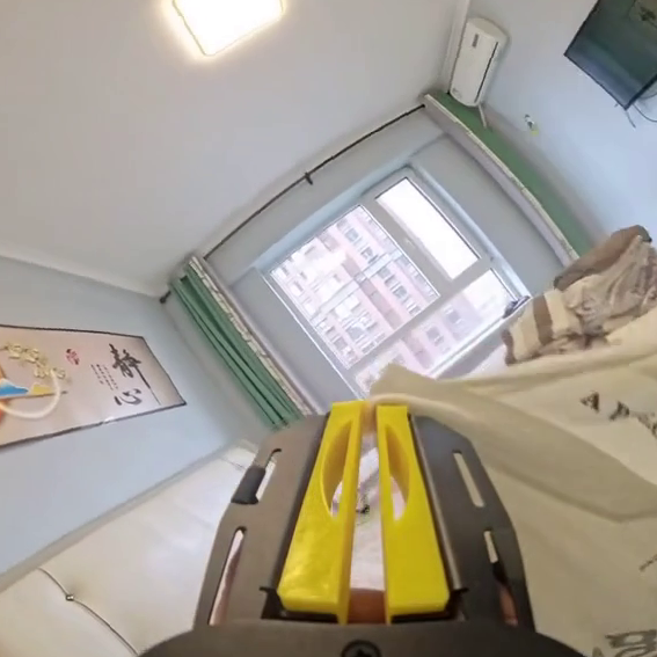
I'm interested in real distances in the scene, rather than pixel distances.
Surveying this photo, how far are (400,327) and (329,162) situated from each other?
178.4 cm

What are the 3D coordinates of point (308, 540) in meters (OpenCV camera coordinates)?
(-0.006, 0.048, 0.065)

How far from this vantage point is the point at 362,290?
10.733 feet

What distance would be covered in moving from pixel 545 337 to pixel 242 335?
2.447 metres

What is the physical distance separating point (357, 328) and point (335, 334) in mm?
223

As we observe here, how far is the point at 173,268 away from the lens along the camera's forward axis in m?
3.117

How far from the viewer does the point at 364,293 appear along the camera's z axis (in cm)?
326.3

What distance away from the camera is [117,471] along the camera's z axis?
136.3cm

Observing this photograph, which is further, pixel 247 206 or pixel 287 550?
pixel 247 206

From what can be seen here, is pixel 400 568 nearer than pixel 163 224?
Yes

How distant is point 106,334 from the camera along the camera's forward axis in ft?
6.865

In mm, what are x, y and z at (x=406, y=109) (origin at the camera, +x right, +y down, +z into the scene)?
(697, -2302, 3008)

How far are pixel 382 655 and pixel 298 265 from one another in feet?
11.260

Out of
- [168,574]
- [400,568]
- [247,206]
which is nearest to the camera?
[400,568]

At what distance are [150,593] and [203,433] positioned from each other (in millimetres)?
1477

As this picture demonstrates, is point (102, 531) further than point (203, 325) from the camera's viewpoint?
No

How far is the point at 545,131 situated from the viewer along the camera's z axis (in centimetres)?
232.8

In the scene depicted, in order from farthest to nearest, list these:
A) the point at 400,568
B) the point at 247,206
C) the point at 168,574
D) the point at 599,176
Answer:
the point at 247,206 > the point at 599,176 > the point at 168,574 > the point at 400,568

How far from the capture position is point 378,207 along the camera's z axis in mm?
3331

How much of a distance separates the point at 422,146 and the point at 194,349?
3008mm

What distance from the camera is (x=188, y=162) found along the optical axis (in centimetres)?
227.4

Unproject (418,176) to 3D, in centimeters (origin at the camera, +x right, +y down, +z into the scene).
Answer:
(89.4, -164.8, 328.3)

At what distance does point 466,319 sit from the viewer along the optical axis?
309.1 centimetres
